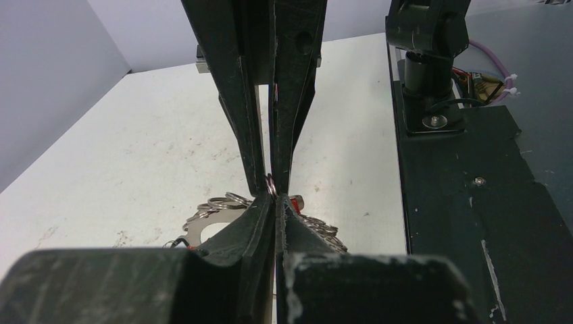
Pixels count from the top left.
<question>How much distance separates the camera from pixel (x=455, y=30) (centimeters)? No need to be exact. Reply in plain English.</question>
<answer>Pixel (x=455, y=30) has a depth from the camera of 34 centimetres.</answer>
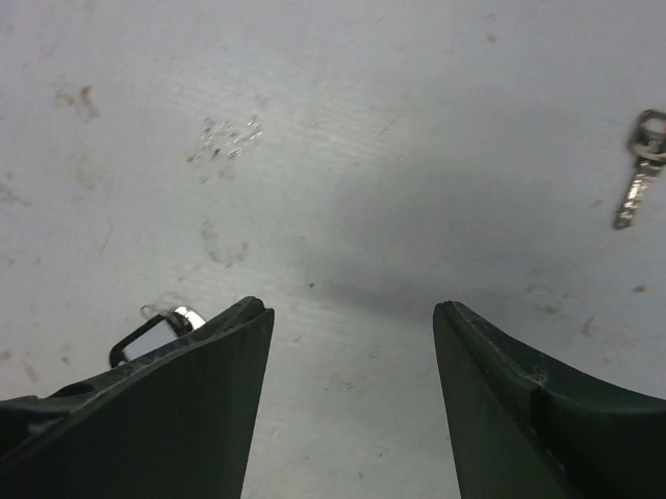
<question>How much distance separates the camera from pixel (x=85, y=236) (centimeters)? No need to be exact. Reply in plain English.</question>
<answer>Pixel (x=85, y=236) has a depth from the camera of 22 centimetres.</answer>
